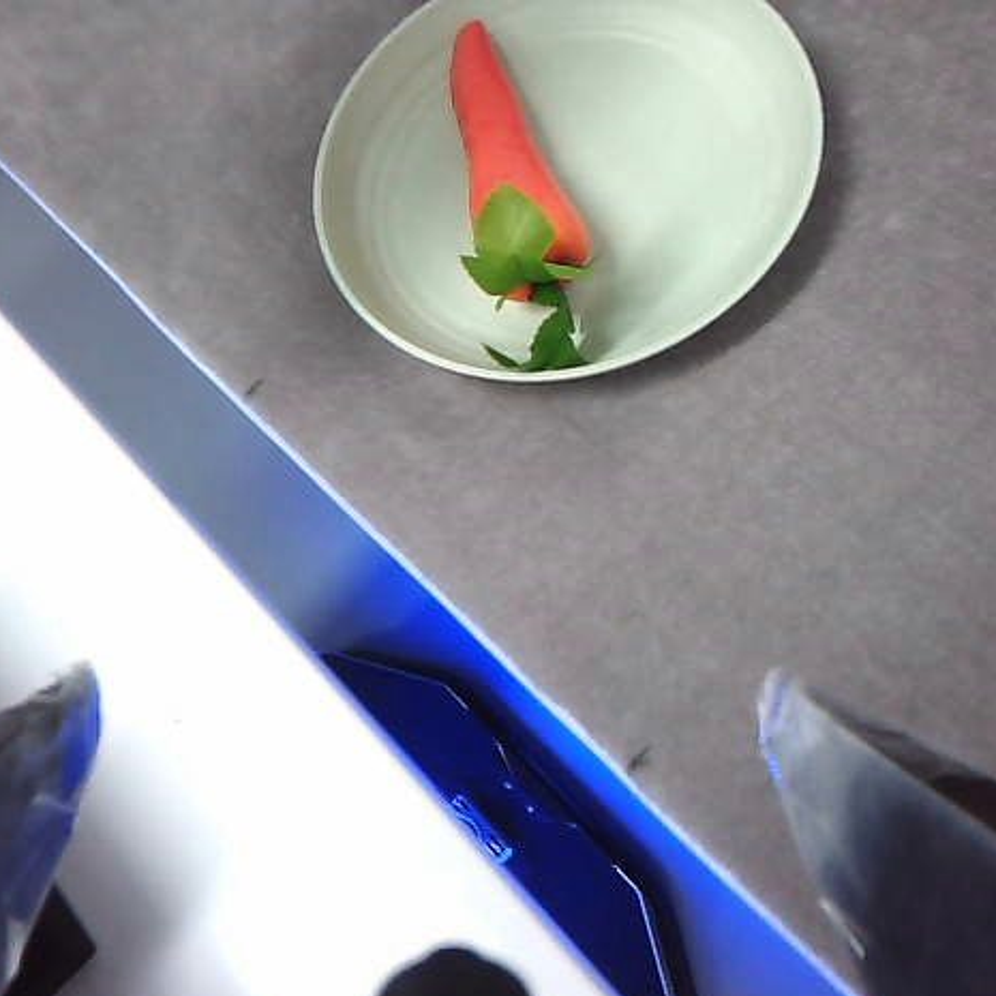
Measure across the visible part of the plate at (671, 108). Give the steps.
Real size ≈ 19.5 cm
Edge pixels: (315, 190), (812, 190)
Size in the image = 812 - 315 = 497 px
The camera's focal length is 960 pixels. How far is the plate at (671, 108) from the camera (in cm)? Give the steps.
Depth = focal length * real size / size in the image = 960 * 19.5 / 497 = 37.7 cm
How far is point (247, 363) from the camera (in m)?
0.416
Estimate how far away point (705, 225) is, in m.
0.378
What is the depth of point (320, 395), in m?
0.403
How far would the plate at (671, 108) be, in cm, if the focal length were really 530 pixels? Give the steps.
Depth = focal length * real size / size in the image = 530 * 19.5 / 497 = 20.8 cm
